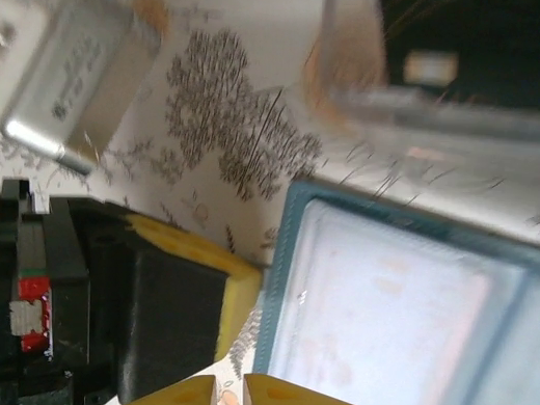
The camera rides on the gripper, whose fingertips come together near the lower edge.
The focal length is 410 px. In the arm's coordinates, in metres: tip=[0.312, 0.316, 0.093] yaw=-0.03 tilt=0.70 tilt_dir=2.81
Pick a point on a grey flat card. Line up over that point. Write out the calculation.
Grey flat card: pixel (66, 82)
Where the gripper would land: (349, 298)
Offset right in the image ≈ -0.039 m
Offset up in the image ≈ 0.070 m
Image right, in the arm's axes = (cos(yaw), sin(yaw)) = (cos(-0.03), sin(-0.03)) = (1.000, -0.030)
Image up, in the arm's axes = (-sin(yaw), cos(yaw)) = (0.030, 1.000)
Move = offset right × image right + offset up × image up = -0.039 × (1.000, -0.030) + 0.070 × (0.030, 1.000) = (-0.037, 0.071) m
Target = tip + move = (0.312, 0.316) + (-0.037, 0.071) = (0.275, 0.387) m
Length of the move = √((-0.037)² + 0.071²) = 0.080 m
Lined up already (within 0.02 m)? 0.080 ≥ 0.02, so no
